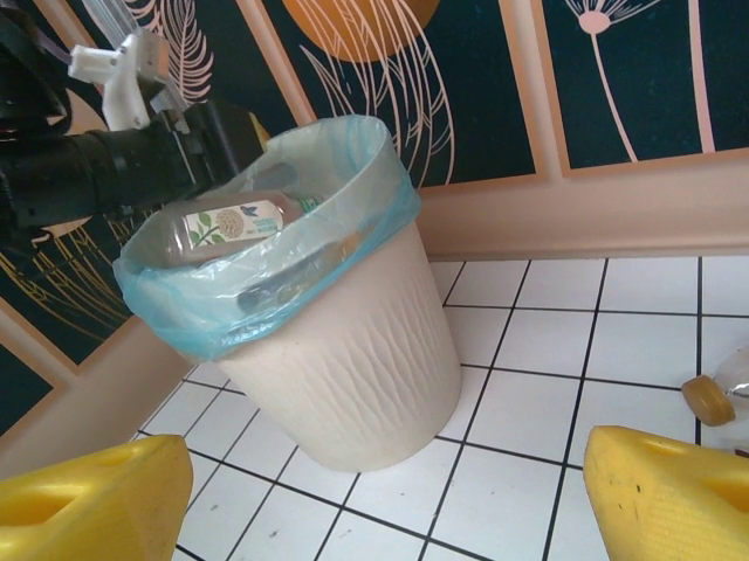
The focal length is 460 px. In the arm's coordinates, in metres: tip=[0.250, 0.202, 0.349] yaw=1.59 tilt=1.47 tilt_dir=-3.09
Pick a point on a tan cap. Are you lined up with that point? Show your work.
Tan cap: at (708, 402)
Spot straight below the gripper: below the picture
Offset right in the picture ≈ 0.173 m
Offset up in the picture ≈ 0.202 m
Picture right, in the arm's axes = (cos(yaw), sin(yaw)) = (cos(1.59), sin(1.59)) = (-0.019, 1.000)
Picture up, in the arm's axes = (-sin(yaw), cos(yaw)) = (-1.000, -0.019)
Move = offset right * picture right + offset up * picture up = 0.173 * (-0.019, 1.000) + 0.202 * (-1.000, -0.019) = (-0.205, 0.169) m
Goal = tip + move = (0.250, 0.202) + (-0.205, 0.169) = (0.045, 0.371) m
Length of the move = sqrt((-0.205)^2 + 0.169^2) = 0.266 m
Lined up (within 0.02 m)? 0.266 >= 0.02, so no
